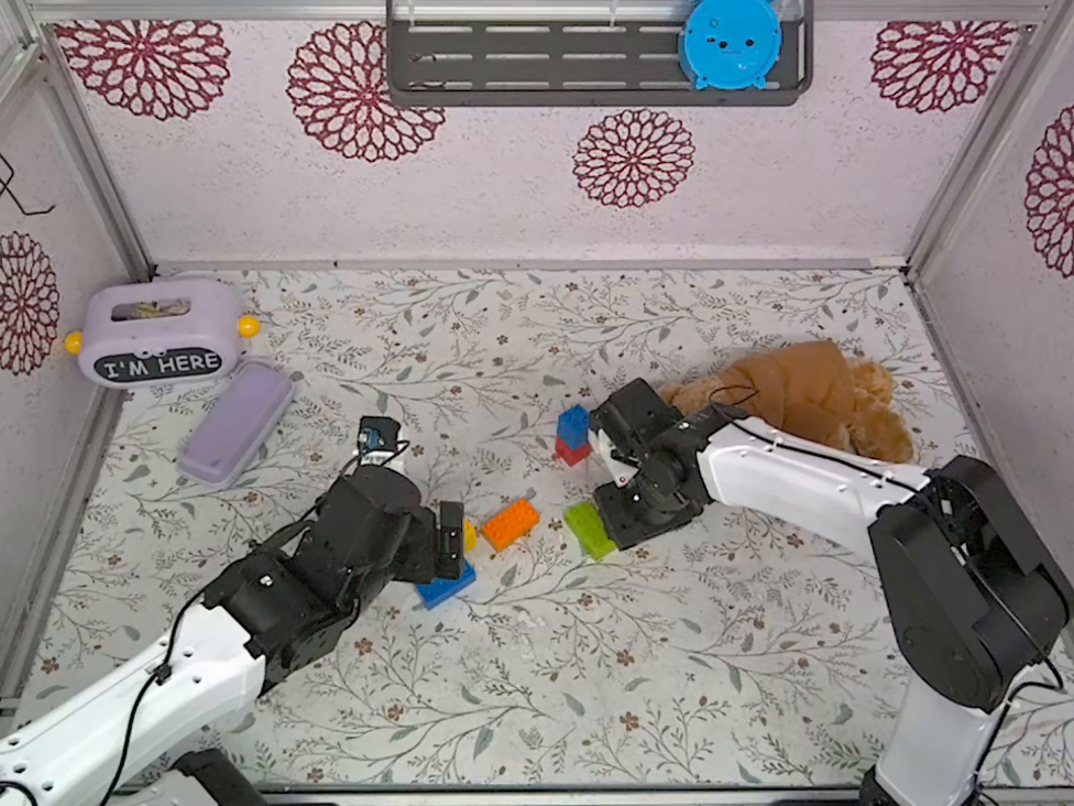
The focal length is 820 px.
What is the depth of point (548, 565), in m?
0.936
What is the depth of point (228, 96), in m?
1.059
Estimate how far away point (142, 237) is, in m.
1.233
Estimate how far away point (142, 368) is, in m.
1.055
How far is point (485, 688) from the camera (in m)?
0.849
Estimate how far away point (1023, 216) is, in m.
1.049
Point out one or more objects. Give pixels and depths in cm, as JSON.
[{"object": "purple pencil case", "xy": [227, 437], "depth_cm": 101.1}, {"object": "brown plush teddy bear", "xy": [853, 405], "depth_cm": 97.8}, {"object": "blue alarm clock toy", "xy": [730, 31], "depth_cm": 90.4}, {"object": "purple toy radio clock", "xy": [174, 330], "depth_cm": 104.0}]
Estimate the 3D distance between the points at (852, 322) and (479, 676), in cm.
72.8
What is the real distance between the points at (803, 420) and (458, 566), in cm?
46.4
